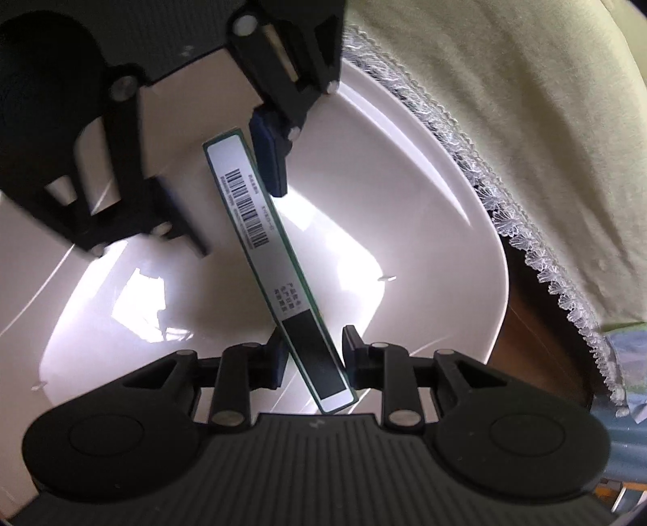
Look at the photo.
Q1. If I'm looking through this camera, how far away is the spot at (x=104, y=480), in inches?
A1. 1.2 in

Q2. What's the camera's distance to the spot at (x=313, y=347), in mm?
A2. 123 mm

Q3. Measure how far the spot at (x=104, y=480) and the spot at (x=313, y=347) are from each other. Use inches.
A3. 3.9 in

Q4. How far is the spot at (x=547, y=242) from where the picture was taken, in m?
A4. 0.413 m

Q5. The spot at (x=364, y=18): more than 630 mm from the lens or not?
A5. Nope

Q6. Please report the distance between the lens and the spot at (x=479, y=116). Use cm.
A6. 30.0 cm

